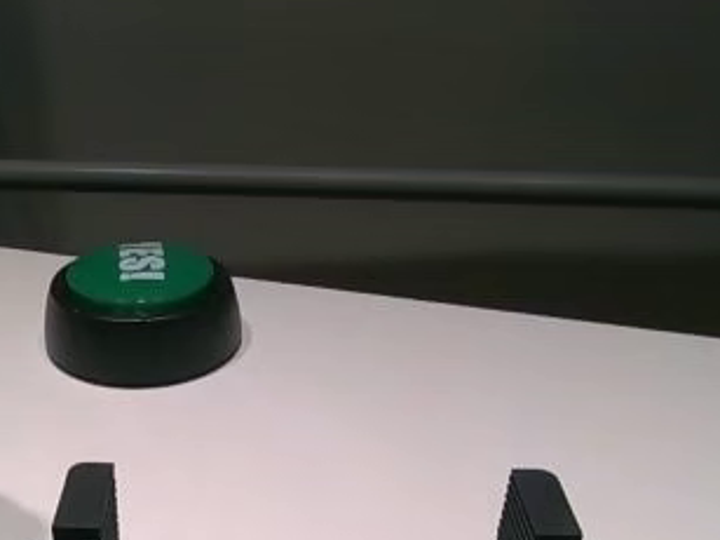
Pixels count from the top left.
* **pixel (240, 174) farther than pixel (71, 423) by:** 396 mm
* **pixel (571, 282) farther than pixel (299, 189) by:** 216 mm
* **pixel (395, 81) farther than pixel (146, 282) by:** 506 mm
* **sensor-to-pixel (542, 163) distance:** 915 mm
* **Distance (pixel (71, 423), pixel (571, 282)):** 690 mm
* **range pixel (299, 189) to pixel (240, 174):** 48 mm
